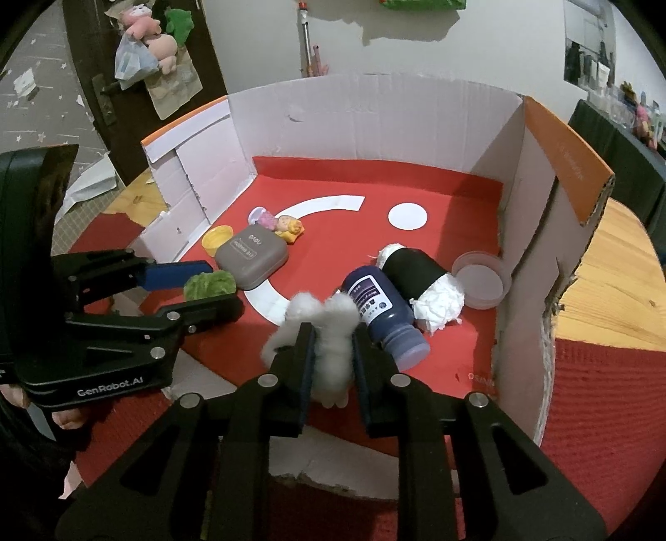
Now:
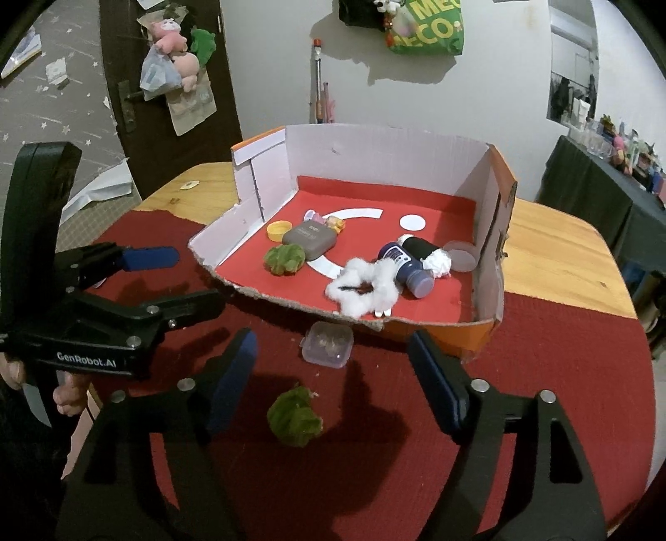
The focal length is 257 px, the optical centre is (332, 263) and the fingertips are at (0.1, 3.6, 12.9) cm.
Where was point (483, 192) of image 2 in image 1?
[514, 167]
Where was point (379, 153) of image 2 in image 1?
[356, 114]
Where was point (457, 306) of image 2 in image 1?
[467, 382]
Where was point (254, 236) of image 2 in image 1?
[192, 249]
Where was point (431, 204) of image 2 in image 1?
[436, 186]
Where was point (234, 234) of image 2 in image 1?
[167, 250]
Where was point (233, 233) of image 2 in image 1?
[166, 249]
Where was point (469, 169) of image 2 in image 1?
[493, 133]
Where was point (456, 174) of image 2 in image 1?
[472, 139]
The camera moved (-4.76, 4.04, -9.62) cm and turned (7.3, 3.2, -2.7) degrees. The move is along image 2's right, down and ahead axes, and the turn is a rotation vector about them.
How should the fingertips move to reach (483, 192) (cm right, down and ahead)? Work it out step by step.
Match in image 1: (514, 167)
Lens distortion: noticeable, but triangulation still works here
Corrected for the turn = (514, 167) rotated by (-7.3, -3.2, 2.7) degrees = (491, 213)
Parallax in y = 213 - 192 = 21 px
Pixels from centre = 213 - 263 = -50 px
Depth = (focal length * move down - pixels from centre * move ahead) / parallax = (257 * 4.04 - (-50) * (-9.62)) / 21 = (1038.28 - 481) / 21 = 557.28 / 21 = 26.5 cm
Right of the camera: about 18.3 cm
Down from the camera: about -8.7 cm
From the fingertips = (right, down, depth) - fingertips = (18.3, -8.7, 26.5) - (0.1, 3.6, 12.9) = (18.2, -12.3, 13.6) cm
Is that point where the fingertips would close? no
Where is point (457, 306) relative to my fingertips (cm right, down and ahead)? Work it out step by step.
Match in image 1: (467, 382)
Lens distortion: too large to triangulate
Depth by eye: about 20.0 cm
Right of the camera: about 10.8 cm
Down from the camera: about 3.6 cm
From the fingertips = (right, down, depth) - fingertips = (10.8, 3.6, 20.0) - (0.1, 3.6, 12.9) = (10.7, 0.0, 7.1) cm
Is that point where the fingertips would close? no
